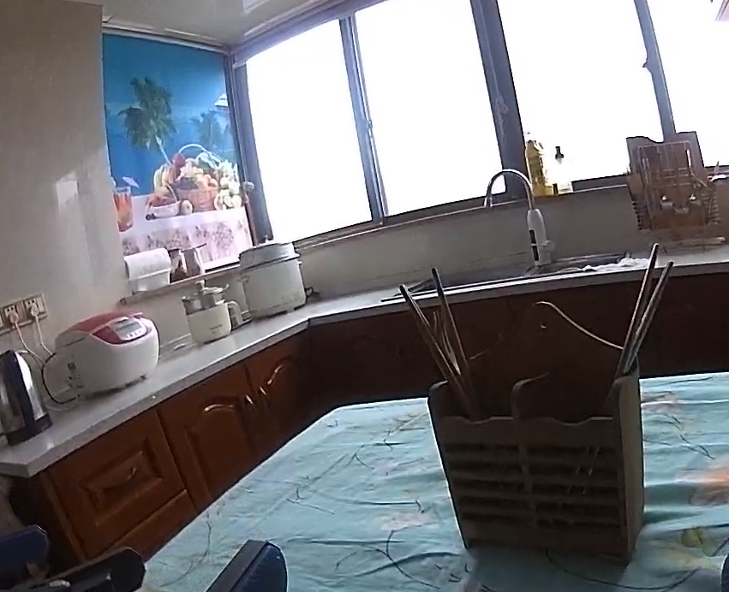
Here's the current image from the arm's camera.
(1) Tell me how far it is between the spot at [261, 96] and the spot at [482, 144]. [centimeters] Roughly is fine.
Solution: 122 cm.
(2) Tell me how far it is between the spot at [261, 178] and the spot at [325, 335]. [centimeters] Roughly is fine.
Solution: 124 cm.
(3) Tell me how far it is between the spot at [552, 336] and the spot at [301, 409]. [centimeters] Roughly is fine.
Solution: 144 cm.
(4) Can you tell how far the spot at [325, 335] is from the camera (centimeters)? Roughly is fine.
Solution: 182 cm.
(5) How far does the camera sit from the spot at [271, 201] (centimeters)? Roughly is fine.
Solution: 272 cm.
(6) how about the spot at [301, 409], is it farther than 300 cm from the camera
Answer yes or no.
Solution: No.
